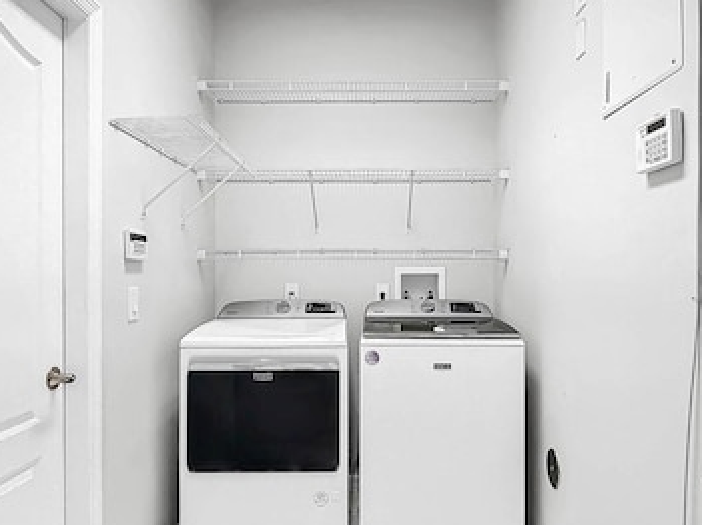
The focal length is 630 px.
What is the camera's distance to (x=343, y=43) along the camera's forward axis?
3286 mm

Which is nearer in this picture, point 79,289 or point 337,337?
point 79,289

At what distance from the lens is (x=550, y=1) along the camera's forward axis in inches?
89.0

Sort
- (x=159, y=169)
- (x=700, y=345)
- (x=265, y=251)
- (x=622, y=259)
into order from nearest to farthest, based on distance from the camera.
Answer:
(x=700, y=345), (x=622, y=259), (x=159, y=169), (x=265, y=251)

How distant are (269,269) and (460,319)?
1.08 meters

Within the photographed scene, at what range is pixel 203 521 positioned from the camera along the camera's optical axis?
2.45 metres

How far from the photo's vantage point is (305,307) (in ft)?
9.96

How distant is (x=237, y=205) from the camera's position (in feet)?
10.8

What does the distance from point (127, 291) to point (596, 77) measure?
5.25 ft

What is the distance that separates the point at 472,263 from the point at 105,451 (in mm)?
2005

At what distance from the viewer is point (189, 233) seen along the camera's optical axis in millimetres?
2829

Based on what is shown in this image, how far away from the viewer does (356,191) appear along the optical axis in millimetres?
3269

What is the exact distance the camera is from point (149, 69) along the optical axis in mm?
2312

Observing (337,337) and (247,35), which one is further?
(247,35)

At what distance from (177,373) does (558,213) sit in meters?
1.67

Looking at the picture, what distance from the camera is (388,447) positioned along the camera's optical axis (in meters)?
2.43

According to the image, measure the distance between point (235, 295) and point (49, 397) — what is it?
63.3 inches

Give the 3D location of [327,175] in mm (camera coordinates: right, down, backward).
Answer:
(-115, -449, -3250)

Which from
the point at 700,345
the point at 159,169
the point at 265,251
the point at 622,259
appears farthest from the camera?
the point at 265,251

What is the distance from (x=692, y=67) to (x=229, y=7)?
263 centimetres

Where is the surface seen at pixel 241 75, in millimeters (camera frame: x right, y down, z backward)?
(-565, -975, -3304)

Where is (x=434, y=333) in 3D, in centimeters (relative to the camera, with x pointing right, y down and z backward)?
(33, 28, -248)

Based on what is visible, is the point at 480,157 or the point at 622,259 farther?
the point at 480,157
